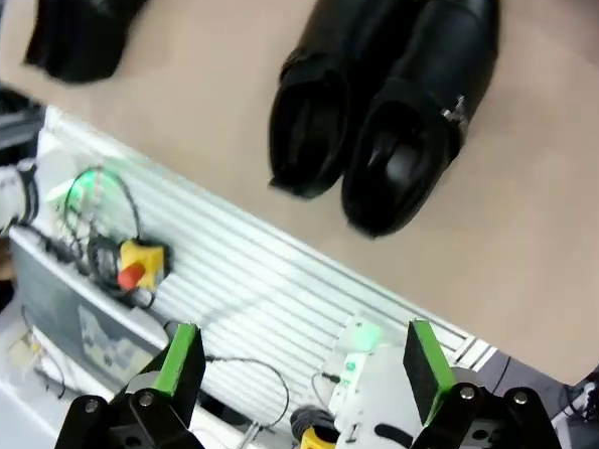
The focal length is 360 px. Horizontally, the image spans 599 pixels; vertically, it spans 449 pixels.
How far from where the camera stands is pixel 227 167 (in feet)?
1.364

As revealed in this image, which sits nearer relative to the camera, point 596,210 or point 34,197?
point 596,210

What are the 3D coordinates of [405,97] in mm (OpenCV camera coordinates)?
(73, -87, 233)

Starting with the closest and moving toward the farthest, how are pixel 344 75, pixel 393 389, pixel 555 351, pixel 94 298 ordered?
pixel 344 75, pixel 555 351, pixel 393 389, pixel 94 298

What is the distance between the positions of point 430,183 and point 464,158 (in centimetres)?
8.4

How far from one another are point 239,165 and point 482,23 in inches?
11.55

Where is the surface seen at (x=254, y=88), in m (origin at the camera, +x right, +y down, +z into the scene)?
(-0.048, -0.147, 0.373)

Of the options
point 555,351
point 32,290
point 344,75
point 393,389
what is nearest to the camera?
point 344,75

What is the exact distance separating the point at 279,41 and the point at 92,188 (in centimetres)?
55.6

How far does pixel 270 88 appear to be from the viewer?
0.367m

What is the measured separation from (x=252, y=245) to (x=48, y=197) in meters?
0.448

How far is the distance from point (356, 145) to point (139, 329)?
647 millimetres

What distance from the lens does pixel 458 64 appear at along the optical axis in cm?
24.5

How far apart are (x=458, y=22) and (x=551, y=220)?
208 mm

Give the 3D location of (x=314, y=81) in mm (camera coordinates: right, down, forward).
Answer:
(12, -110, 265)

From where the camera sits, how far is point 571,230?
0.297 metres

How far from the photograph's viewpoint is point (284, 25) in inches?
13.37

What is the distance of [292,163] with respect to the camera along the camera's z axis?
0.979 ft

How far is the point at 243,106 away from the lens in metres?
0.384

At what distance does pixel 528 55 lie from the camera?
0.873 ft

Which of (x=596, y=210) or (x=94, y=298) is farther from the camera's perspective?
(x=94, y=298)

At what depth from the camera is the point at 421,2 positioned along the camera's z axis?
257 mm

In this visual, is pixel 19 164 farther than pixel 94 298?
No
